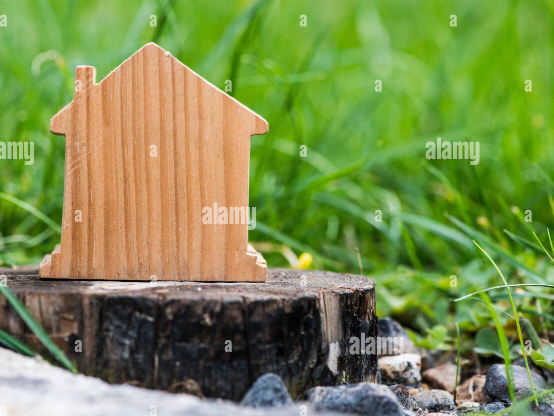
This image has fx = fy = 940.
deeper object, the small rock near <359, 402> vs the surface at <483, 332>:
surface at <483, 332>
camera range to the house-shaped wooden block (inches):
13
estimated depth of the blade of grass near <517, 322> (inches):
13
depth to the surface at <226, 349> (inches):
12
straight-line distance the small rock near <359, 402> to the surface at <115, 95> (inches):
5
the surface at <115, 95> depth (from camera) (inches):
13
